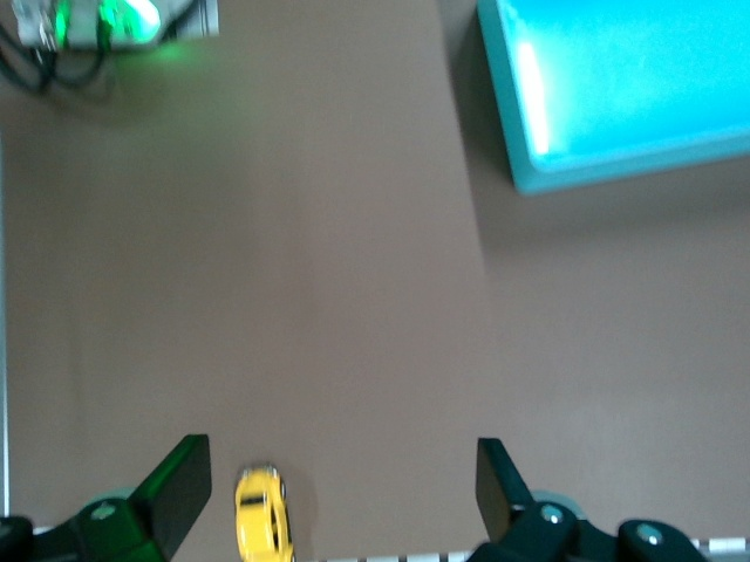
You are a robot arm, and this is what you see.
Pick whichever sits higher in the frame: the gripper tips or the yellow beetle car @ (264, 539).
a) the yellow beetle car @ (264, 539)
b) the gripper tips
b)
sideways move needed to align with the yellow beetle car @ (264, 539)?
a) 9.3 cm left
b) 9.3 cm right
a)
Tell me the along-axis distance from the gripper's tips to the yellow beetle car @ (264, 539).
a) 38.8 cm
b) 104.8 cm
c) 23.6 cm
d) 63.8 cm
c)
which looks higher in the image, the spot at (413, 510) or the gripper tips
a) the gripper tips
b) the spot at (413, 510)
a)
